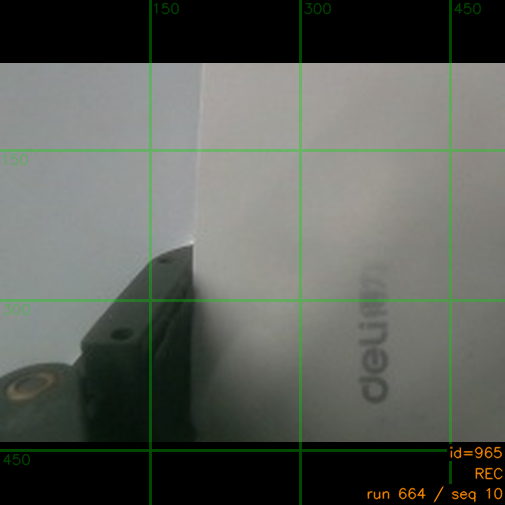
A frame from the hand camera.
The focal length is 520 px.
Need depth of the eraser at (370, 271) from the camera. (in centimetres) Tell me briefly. Roughly 8.6 cm.
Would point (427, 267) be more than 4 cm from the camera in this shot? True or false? true
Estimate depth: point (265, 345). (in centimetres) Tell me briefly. Its depth is about 8.7 cm.
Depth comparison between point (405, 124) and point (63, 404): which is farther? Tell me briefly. I think point (405, 124).
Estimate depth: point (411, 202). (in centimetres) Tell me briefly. Around 8.8 cm.
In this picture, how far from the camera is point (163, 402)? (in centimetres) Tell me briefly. About 7.6 cm.
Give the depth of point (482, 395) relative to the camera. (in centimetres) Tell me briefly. Roughly 8.3 cm.
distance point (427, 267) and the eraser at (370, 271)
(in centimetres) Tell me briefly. It's about 1.0 cm.
